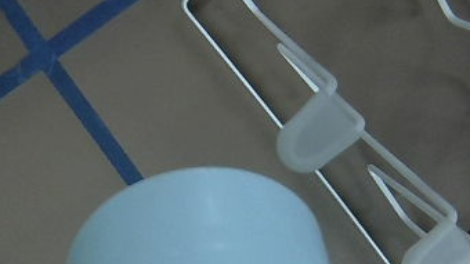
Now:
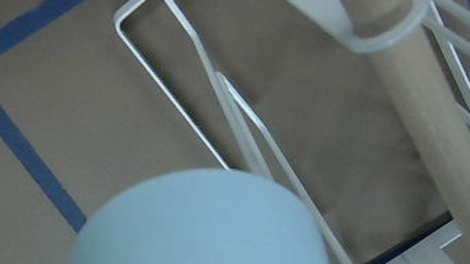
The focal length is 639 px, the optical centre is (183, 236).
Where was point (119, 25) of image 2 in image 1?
[186, 4]
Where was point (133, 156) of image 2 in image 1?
[203, 137]
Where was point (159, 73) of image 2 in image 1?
[225, 53]
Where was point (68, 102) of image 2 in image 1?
[141, 85]
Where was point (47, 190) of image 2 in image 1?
[123, 173]
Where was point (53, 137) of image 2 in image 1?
[128, 120]
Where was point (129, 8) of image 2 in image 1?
out of view
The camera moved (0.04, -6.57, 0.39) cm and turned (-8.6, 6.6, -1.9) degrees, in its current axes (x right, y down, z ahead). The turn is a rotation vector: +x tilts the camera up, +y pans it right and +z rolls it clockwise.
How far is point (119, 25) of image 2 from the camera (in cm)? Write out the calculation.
Match in image 1: (186, 4)
Lens distortion: small
Without the rotation = (186, 4) rotated by (8.6, -6.6, 1.9) degrees = (120, -115)
Parallax in y = -115 - 25 = -140 px
Pixels from centre = -115 - 236 = -351 px
Depth = (focal length · move down - pixels from centre · move ahead) / parallax = (639 · (-6.57) - (-351) · 0.39) / (-140) = (-4198.23 - (-136.89)) / (-140) = -4061.34 / (-140) = 29.0 cm
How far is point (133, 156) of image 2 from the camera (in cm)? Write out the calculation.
Match in image 1: (203, 137)
Lens distortion: small
Without the rotation = (203, 137) rotated by (8.6, -6.6, 1.9) degrees = (134, 35)
Parallax in y = 35 - 156 = -121 px
Pixels from centre = 35 - 236 = -201 px
Depth = (focal length · move down - pixels from centre · move ahead) / parallax = (639 · (-6.57) - (-201) · 0.39) / (-121) = (-4198.23 - (-78.39)) / (-121) = -4119.84 / (-121) = 34.0 cm
